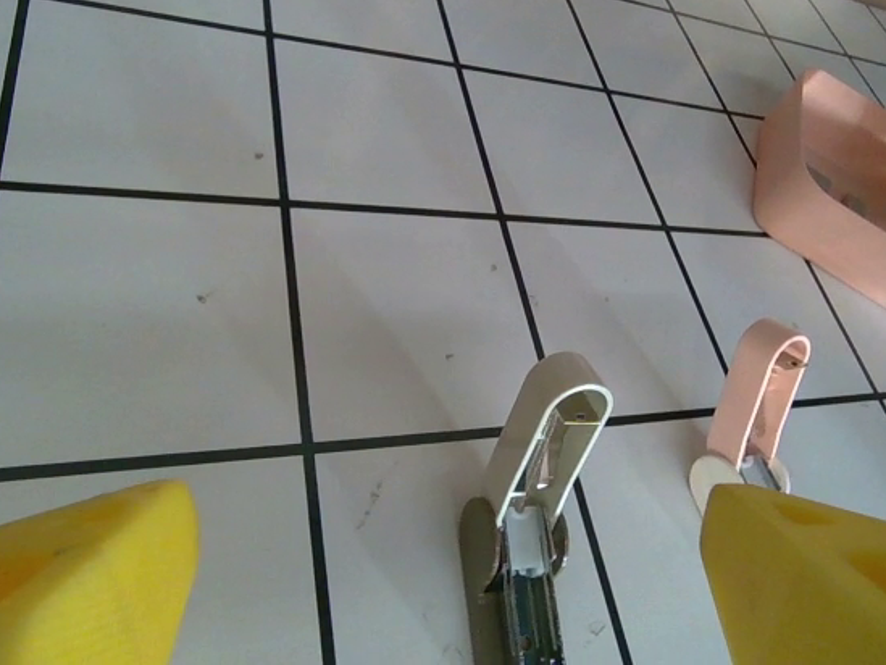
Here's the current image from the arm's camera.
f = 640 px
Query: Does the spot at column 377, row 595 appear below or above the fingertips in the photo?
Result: Below.
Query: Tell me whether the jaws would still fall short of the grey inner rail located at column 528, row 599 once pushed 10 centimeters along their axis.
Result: Nope.
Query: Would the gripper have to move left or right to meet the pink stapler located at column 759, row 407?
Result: right
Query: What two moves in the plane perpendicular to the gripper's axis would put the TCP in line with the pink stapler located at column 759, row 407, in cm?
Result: 12.0 right, then 7.9 down
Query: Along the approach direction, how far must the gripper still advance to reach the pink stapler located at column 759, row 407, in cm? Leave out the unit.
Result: 12.8
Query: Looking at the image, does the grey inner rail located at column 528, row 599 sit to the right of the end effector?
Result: Yep.
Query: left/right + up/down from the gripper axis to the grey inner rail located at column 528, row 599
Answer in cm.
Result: 2.5 right, then 10.1 down
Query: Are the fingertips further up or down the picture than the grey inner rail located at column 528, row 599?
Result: Up.
